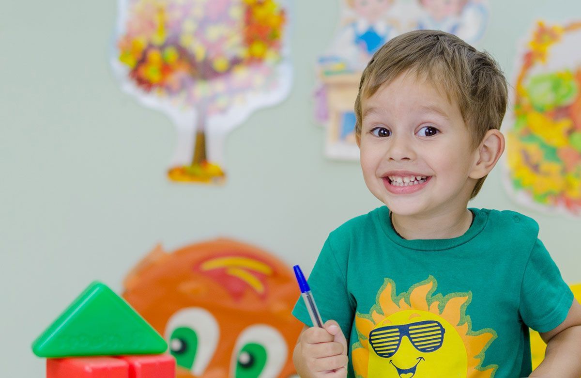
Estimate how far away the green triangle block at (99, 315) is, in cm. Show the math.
Edges: (31, 348), (167, 343)
Actual size ≈ 12.0 cm
Size in the image = √((167 − 31)² + (348 − 343)²) = 136 px
Focal length ≈ 1200 px
Depth = focal length × actual size / size in the image = 1200 × 12.0 / 136 = 105.9 cm
